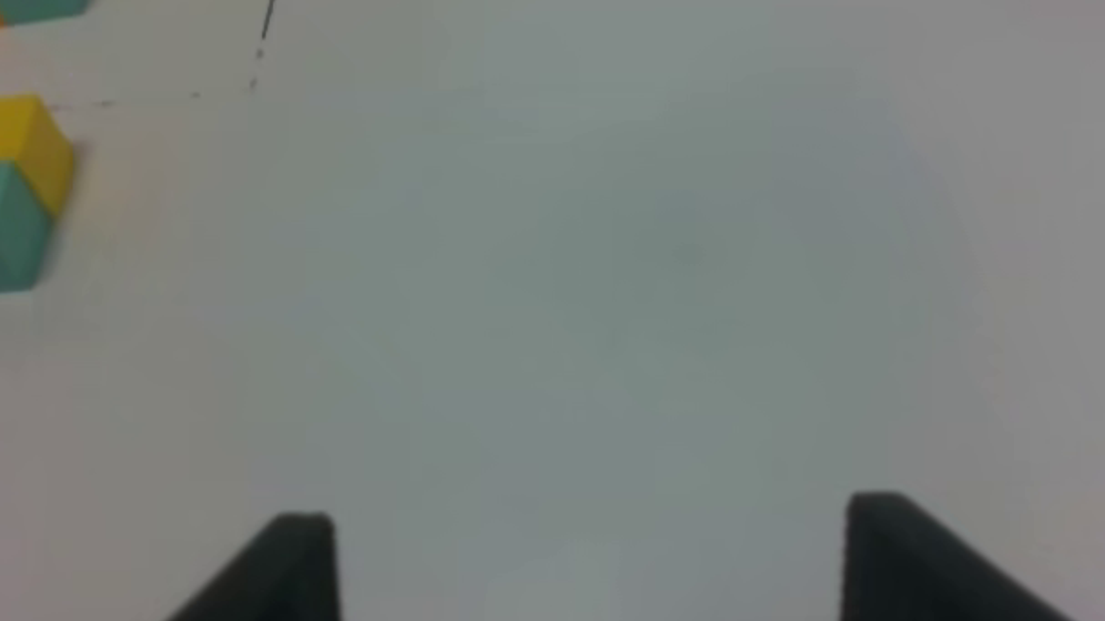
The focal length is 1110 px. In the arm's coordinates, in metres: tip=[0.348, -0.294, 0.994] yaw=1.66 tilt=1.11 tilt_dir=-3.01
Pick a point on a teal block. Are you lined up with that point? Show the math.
Teal block: pixel (2, 221)
Where the gripper would land if lowered straight down: below the image
Gap right in the image ≈ -0.211 m
Gap up in the image ≈ 0.241 m
Image right, in the arm's axes = (cos(yaw), sin(yaw)) = (cos(1.66), sin(1.66)) = (-0.089, 0.996)
Image up, in the arm's axes = (-sin(yaw), cos(yaw)) = (-0.996, -0.089)
Move = gap right × image right + gap up × image up = -0.211 × (-0.089, 0.996) + 0.241 × (-0.996, -0.089) = (-0.221, -0.232) m
Goal = tip + move = (0.348, -0.294) + (-0.221, -0.232) = (0.127, -0.526) m
Distance to move = √((-0.221)² + (-0.232)²) = 0.320 m
Lined up (within 0.02 m)? 0.320 ≥ 0.02, so no
